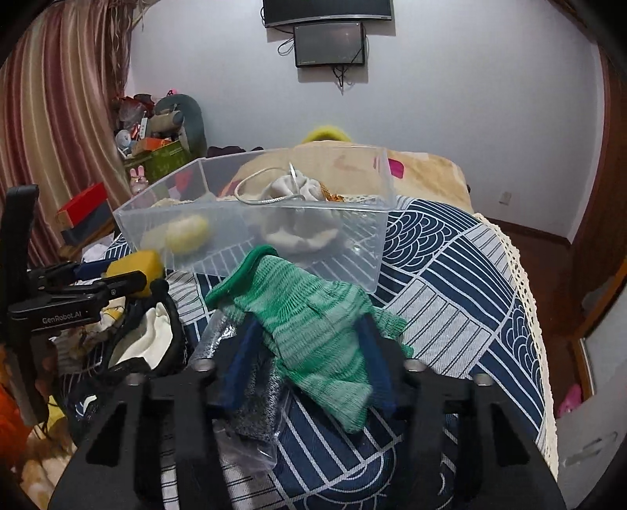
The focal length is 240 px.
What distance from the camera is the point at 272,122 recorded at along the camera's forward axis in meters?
1.382

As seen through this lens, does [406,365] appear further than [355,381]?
No

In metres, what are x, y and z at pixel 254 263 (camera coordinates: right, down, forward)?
(-0.028, 0.001, 0.129)

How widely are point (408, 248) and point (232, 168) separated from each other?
24.3 cm

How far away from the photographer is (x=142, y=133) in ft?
4.164

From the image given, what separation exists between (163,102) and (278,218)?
6.370ft

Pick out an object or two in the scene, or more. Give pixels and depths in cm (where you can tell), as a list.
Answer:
- green knit glove (309, 322): 10.9 cm
- clear plastic bin (254, 232)
- beige drawstring pouch (297, 188): 18.8 cm

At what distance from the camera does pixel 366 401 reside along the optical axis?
3.61 inches

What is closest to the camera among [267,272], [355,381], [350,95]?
[355,381]

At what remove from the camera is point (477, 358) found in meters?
0.106

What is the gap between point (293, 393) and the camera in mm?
118

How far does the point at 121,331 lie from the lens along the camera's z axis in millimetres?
136

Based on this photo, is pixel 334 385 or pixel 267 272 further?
pixel 267 272

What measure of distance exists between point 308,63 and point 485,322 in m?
1.451

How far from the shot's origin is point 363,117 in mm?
1228

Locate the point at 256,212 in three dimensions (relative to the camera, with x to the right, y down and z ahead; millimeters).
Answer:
(-31, -30, 146)

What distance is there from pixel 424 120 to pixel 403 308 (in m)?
1.435

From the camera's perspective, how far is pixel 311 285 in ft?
0.388
